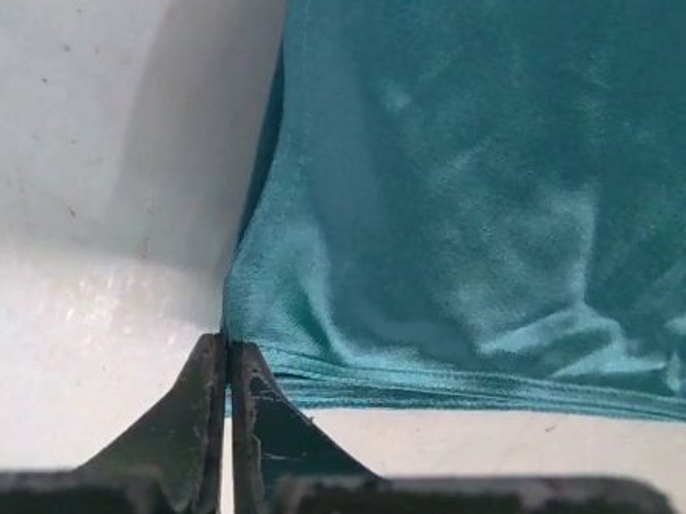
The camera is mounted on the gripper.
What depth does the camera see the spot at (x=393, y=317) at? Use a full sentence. Seen from the camera, the spot at (x=393, y=317) lies at a depth of 0.192m.
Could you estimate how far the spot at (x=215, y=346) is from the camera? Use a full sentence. The distance between the lens and the spot at (x=215, y=346) is 0.135m.
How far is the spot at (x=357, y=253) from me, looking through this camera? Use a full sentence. The spot at (x=357, y=253) appears at a camera distance of 0.180m.
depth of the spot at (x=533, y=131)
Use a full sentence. The spot at (x=533, y=131) appears at a camera distance of 0.184m.
